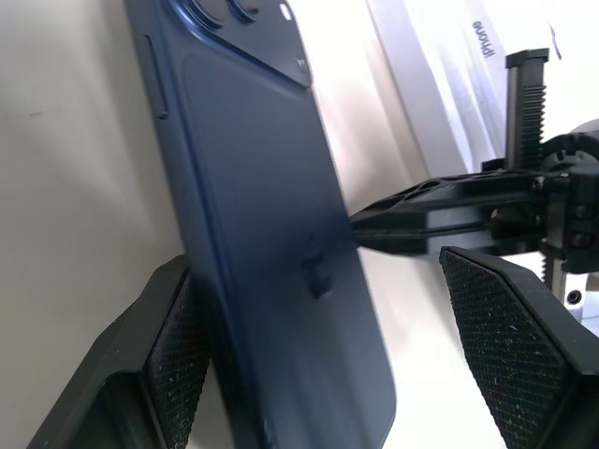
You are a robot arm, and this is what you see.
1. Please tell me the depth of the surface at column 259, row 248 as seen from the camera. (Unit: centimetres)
about 8.6 cm
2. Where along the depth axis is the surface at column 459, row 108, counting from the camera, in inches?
about 8.7 in
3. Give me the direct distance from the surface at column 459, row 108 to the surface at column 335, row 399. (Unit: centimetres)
about 19.0 cm
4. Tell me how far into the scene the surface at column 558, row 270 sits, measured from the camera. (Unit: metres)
about 0.134 m
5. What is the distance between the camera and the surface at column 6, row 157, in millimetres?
about 73 mm
